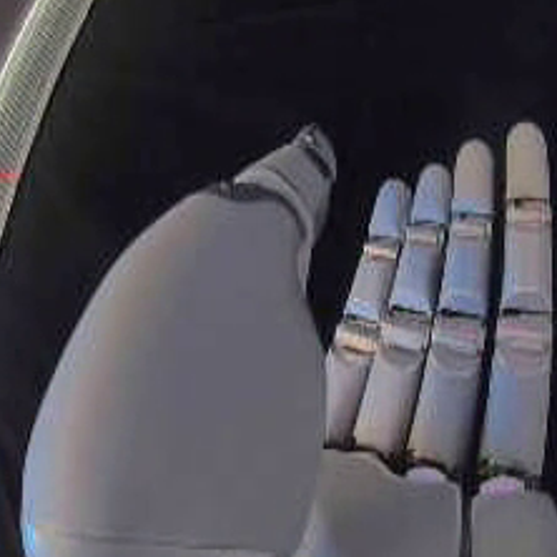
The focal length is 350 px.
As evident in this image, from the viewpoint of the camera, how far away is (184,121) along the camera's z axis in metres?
0.853

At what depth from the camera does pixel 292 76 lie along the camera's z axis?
0.739 meters

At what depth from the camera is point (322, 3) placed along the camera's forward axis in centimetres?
74.7

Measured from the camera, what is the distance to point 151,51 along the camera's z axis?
0.990 meters

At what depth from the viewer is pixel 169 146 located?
859 mm

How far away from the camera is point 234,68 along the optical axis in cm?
81.9

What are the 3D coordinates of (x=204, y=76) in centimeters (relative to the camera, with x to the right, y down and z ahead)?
(-20.6, -44.5, 85.8)

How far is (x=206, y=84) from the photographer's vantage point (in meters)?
0.848

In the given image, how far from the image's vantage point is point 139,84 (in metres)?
0.980

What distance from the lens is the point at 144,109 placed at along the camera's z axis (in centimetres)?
93.8

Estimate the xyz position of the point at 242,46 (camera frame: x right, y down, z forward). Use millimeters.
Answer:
(-99, -498, 824)

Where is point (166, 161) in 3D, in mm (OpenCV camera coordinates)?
(-297, -245, 850)
